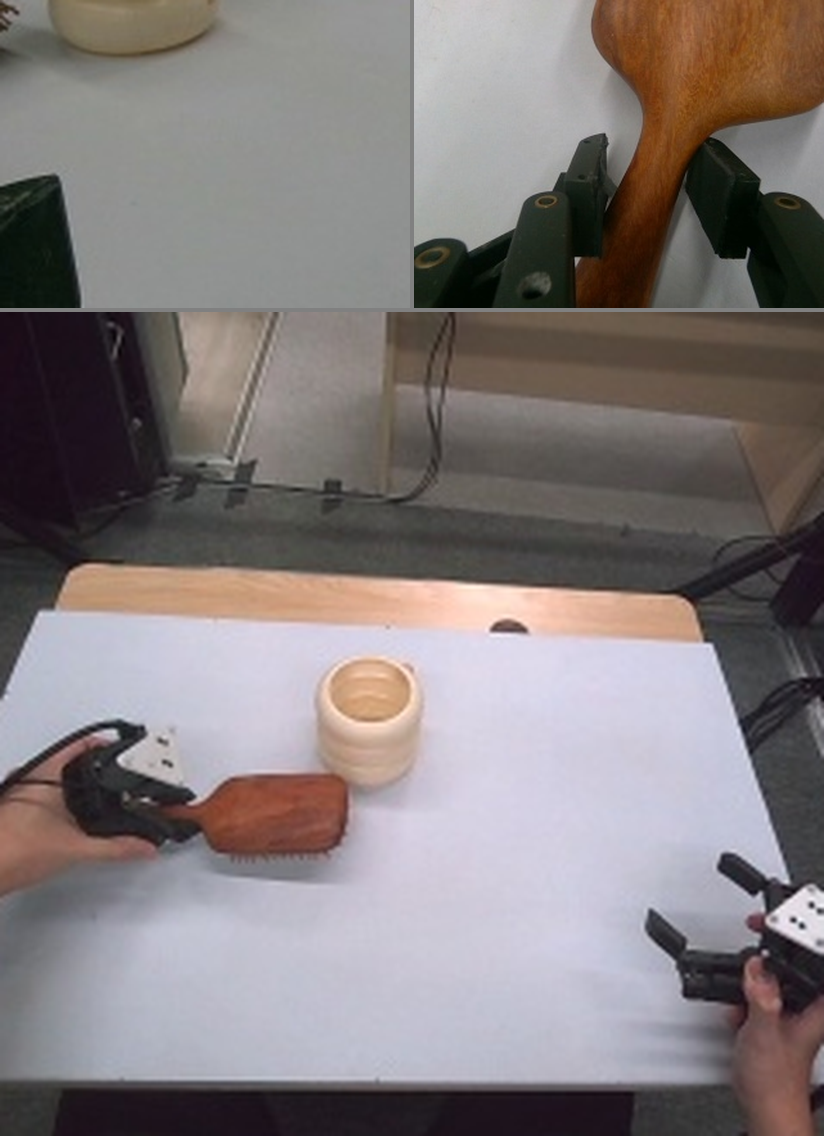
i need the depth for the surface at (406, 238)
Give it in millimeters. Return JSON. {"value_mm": 196}
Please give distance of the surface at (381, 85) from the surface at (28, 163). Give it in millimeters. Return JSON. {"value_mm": 174}
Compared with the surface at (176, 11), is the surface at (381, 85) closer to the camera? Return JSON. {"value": true}
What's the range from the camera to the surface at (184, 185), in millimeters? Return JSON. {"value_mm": 244}
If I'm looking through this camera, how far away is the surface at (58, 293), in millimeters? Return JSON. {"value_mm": 86}
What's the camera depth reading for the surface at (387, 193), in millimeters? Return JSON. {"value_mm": 220}
